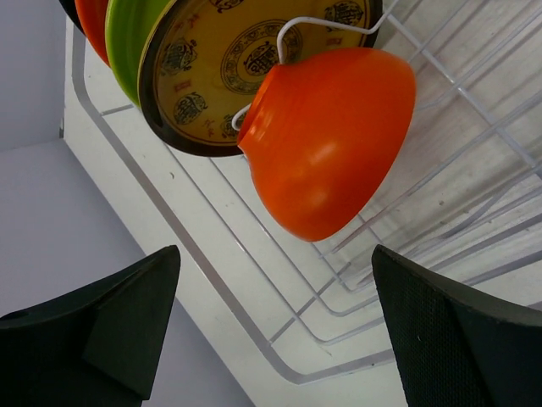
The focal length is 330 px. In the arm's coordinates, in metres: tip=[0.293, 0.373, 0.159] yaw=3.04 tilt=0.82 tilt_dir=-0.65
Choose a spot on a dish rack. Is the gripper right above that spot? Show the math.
Dish rack: at (456, 205)
Where the gripper would land: (309, 227)
Offset right in the image ~ 0.037 m
Offset up in the image ~ -0.020 m, after correcting for the viewing angle (in raw pixels, the point is above the landing spot)
Image right, in the arm's axes = (cos(yaw), sin(yaw)) = (cos(3.04), sin(3.04)) = (-0.995, 0.101)
Image up, in the arm's axes = (-sin(yaw), cos(yaw)) = (-0.101, -0.995)
Move = offset right * image right + offset up * image up = 0.037 * (-0.995, 0.101) + (-0.020) * (-0.101, -0.995) = (-0.035, 0.024) m
Target = tip + move = (0.293, 0.373) + (-0.035, 0.024) = (0.258, 0.397) m
Distance to move = sqrt((-0.035)**2 + 0.024**2) = 0.042 m
Lined up (within 0.02 m)? 0.042 >= 0.02, so no
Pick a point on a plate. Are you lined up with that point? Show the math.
Plate: at (209, 55)
Where the gripper would land: (309, 227)
Offset right in the image ~ -0.076 m
Offset up in the image ~ 0.076 m
Image right, in the arm's axes = (cos(yaw), sin(yaw)) = (cos(3.04), sin(3.04)) = (-0.995, 0.101)
Image up, in the arm's axes = (-sin(yaw), cos(yaw)) = (-0.101, -0.995)
Move = offset right * image right + offset up * image up = -0.076 * (-0.995, 0.101) + 0.076 * (-0.101, -0.995) = (0.068, -0.083) m
Target = tip + move = (0.293, 0.373) + (0.068, -0.083) = (0.361, 0.290) m
Distance to move = sqrt(0.068**2 + (-0.083)**2) = 0.107 m
Lined up (within 0.02 m)? 0.107 >= 0.02, so no
